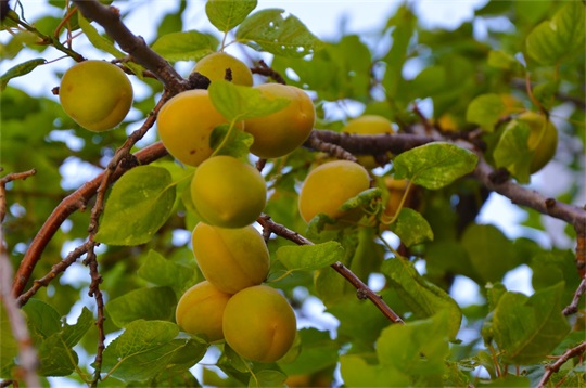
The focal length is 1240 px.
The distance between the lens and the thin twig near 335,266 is 79.7 centimeters.
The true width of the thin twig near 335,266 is 0.5 centimeters.
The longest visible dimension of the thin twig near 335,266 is 11.4 centimeters.
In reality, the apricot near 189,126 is 4.7 centimeters wide.
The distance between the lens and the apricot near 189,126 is 68.5 centimeters.
